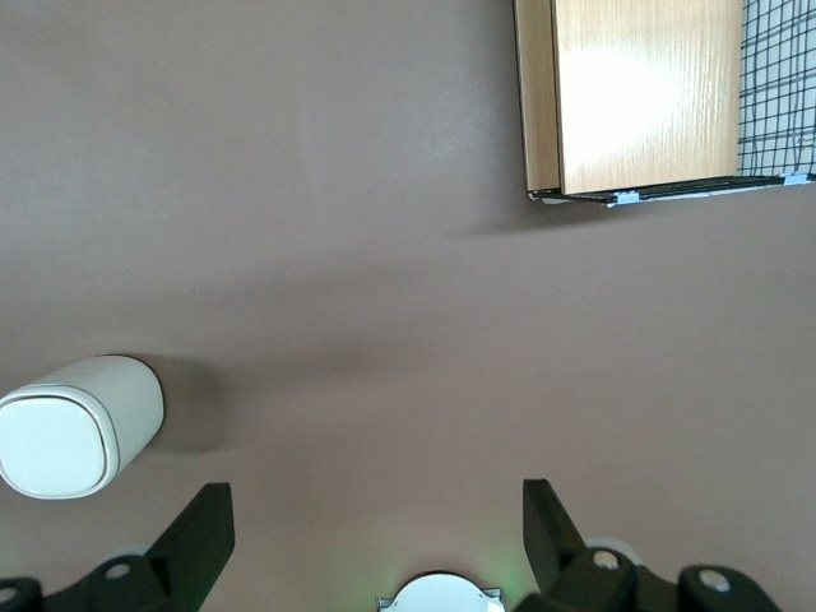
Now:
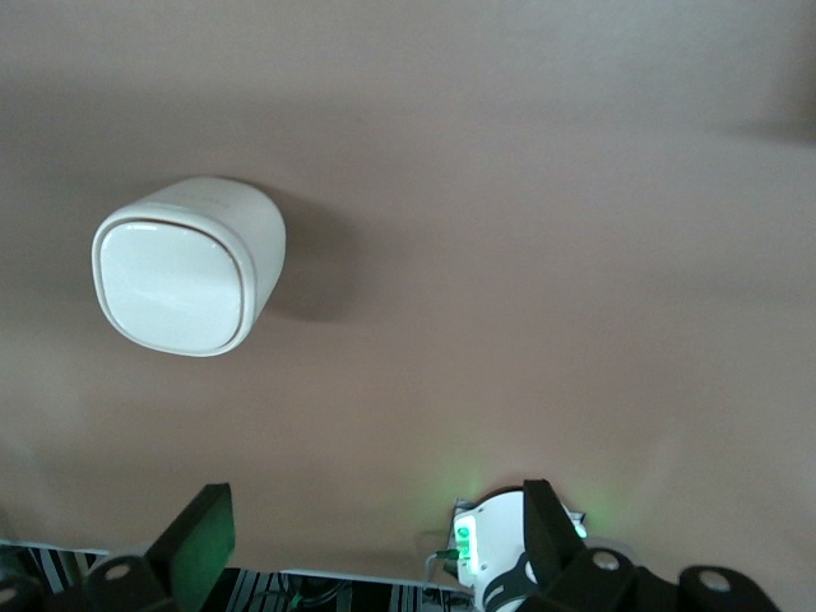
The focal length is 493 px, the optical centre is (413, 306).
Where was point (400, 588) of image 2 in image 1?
out of view
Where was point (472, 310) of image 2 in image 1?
[323, 415]
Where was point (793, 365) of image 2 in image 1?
[609, 399]
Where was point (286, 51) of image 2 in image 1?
[132, 259]
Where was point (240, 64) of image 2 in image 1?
[103, 275]
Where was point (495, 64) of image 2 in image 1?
[275, 233]
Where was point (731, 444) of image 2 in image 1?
[597, 484]
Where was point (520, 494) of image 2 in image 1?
[427, 578]
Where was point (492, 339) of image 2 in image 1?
[349, 436]
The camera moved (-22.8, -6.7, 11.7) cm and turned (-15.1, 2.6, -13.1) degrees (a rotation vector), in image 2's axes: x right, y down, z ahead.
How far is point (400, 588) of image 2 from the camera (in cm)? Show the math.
In image 1: out of view, so can't triangulate
Depth by eye ≈ 80.7 cm
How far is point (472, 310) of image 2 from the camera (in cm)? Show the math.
In image 1: (323, 415)
Lens distortion: small
With the camera's turn undone = (323, 415) rotated by (15.1, -2.6, 13.1) degrees = (294, 259)
Parallax in x = 294 − 472 = -178 px
Pixels from centre = 294 − 413 = -119 px
Depth = (focal length × move right − pixels from centre × move ahead) ÷ parallax = (493 × (-22.8) − (-119) × 11.7) ÷ (-178) = (-11240.4 − (-1392.3)) ÷ (-178) = -9848.1 ÷ (-178) = 55.3 cm
